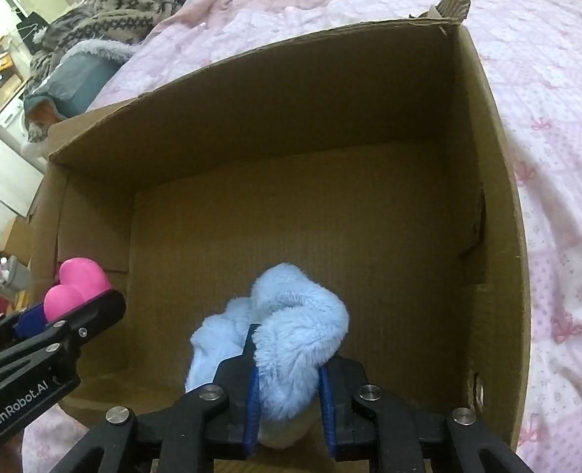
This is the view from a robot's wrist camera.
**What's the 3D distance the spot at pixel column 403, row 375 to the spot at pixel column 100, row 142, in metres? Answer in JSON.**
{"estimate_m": 0.246}

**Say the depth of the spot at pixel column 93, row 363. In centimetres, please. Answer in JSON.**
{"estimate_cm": 20.2}

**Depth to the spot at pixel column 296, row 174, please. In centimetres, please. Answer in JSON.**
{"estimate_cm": 21.1}

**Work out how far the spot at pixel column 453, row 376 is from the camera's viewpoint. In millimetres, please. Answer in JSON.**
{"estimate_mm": 143}

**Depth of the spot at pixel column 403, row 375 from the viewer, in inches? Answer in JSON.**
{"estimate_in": 6.1}

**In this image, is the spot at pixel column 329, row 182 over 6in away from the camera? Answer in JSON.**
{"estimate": true}

